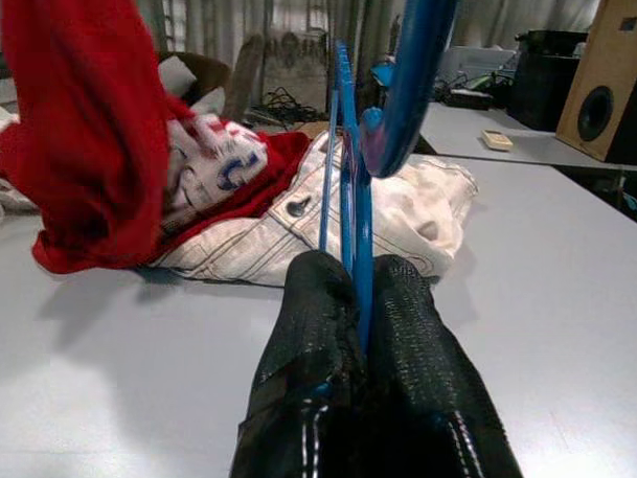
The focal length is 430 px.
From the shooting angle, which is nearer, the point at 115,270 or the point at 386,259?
the point at 386,259

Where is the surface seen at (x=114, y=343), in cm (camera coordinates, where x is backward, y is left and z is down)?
(-30.9, 15.1, 7.7)

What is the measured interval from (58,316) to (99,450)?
0.14 metres

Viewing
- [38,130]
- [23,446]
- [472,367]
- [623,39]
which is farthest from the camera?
[623,39]

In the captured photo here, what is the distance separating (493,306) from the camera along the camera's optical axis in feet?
1.26

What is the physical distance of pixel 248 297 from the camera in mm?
370

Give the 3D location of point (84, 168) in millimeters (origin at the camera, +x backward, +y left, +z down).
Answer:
(-303, 171, -51)

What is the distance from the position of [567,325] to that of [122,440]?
13.97 inches

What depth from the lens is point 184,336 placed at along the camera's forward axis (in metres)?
0.32

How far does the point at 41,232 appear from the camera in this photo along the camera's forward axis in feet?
1.33

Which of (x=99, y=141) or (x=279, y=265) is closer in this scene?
(x=99, y=141)

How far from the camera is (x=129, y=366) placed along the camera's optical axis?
29.0cm

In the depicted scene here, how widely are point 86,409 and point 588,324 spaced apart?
0.40m

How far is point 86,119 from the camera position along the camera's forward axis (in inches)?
11.25

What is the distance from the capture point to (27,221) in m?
0.47

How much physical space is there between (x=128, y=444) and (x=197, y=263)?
0.565ft

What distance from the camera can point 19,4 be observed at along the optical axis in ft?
0.81
